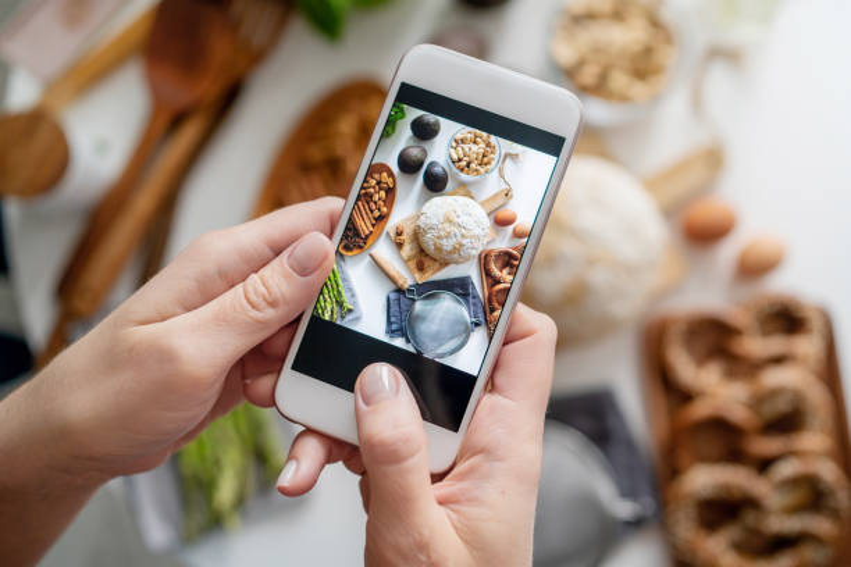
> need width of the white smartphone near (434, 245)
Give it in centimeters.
Something like 6.4 cm.
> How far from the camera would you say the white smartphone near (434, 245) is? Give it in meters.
0.280 m or so.
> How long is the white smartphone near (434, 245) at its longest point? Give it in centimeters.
I make the white smartphone near (434, 245) about 13.4 cm.
